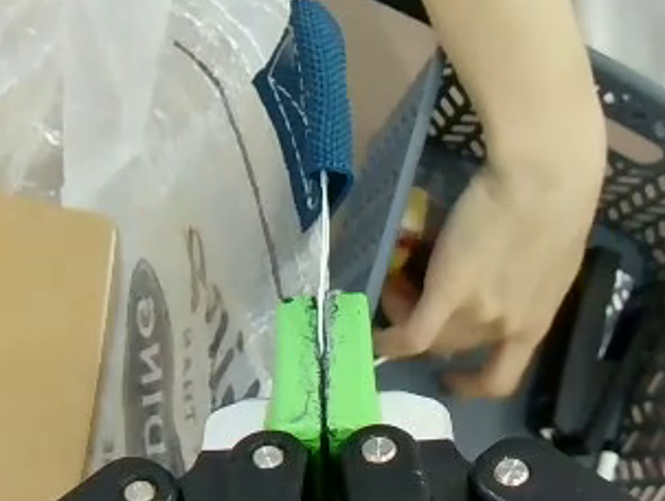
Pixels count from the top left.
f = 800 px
What depth would a depth sensor at the camera report for point (376, 449)? Somewhere near 11.4 cm.
Is point (472, 484) at less than 8 cm from the camera? no
Now determine: point (365, 53) or point (356, 343), which is farther from the camera? Point (365, 53) is farther.
